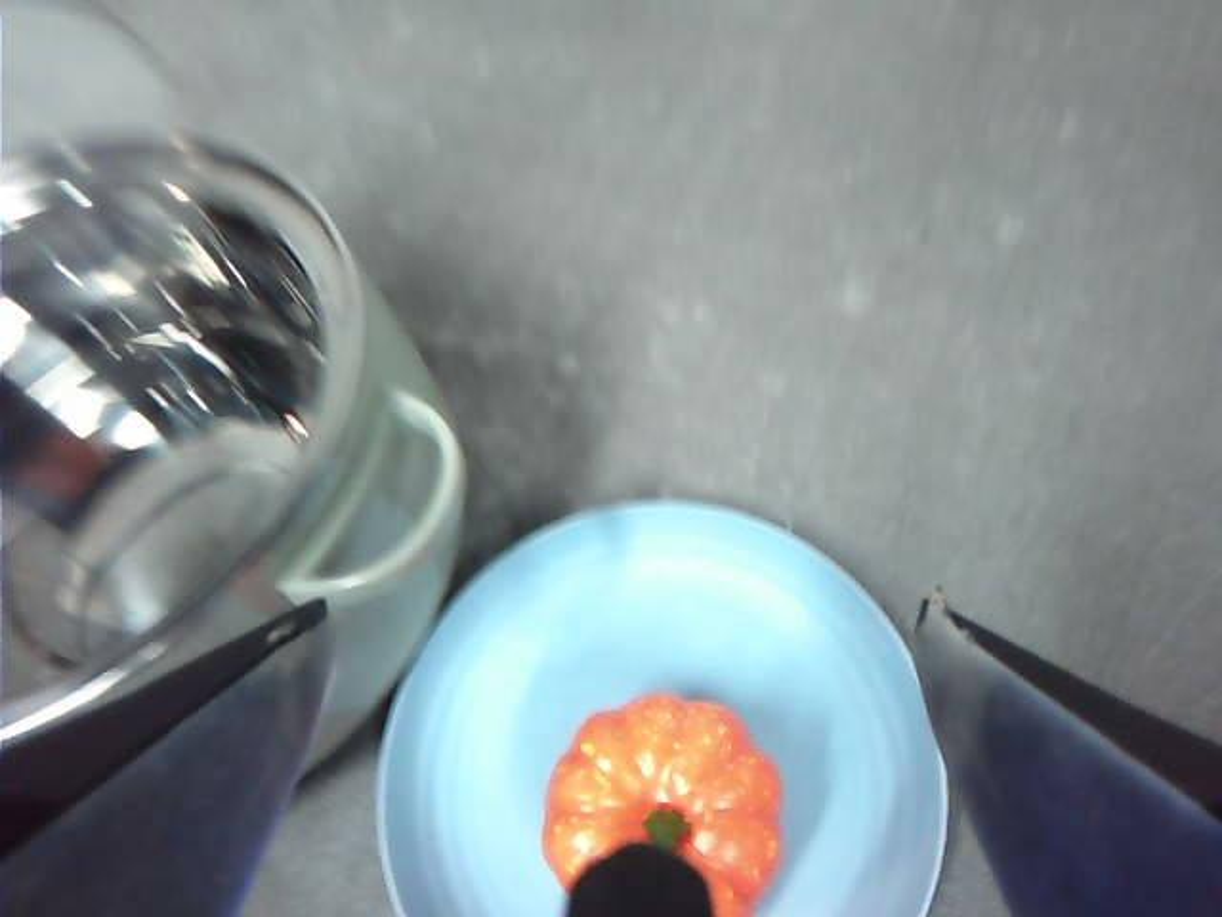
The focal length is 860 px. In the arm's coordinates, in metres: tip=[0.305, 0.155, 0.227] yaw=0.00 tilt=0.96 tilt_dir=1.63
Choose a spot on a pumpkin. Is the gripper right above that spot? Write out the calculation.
Pumpkin: at (663, 768)
Spot straight below the gripper: (660, 823)
Offset right in the picture ≈ 0.001 m
Offset up in the picture ≈ 0.017 m
Picture right, in the arm's axes = (cos(yaw), sin(yaw)) = (cos(0.00), sin(0.00)) = (1.000, 0.000)
Picture up, in the arm's axes = (-sin(yaw), cos(yaw)) = (0.000, 1.000)
Move = offset right * picture right + offset up * picture up = 0.001 * (1.000, 0.000) + 0.017 * (0.000, 1.000) = (0.001, 0.017) m
Target = tip + move = (0.305, 0.155) + (0.001, 0.017) = (0.306, 0.172) m
Length of the move = sqrt(0.001^2 + 0.017^2) = 0.017 m
Lined up (within 0.02 m)? 0.017 < 0.02, so yes
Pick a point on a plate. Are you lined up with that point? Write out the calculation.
Plate: at (621, 602)
Spot straight below the gripper: (660, 823)
Offset right in the picture ≈ -0.017 m
Offset up in the picture ≈ 0.096 m
Picture right, in the arm's axes = (cos(yaw), sin(yaw)) = (cos(0.00), sin(0.00)) = (1.000, 0.000)
Picture up, in the arm's axes = (-sin(yaw), cos(yaw)) = (0.000, 1.000)
Move = offset right * picture right + offset up * picture up = -0.017 * (1.000, 0.000) + 0.096 * (0.000, 1.000) = (-0.017, 0.096) m
Target = tip + move = (0.305, 0.155) + (-0.017, 0.096) = (0.288, 0.251) m
Length of the move = sqrt((-0.017)^2 + 0.096^2) = 0.097 m
Lined up (within 0.02 m)? 0.097 >= 0.02, so no
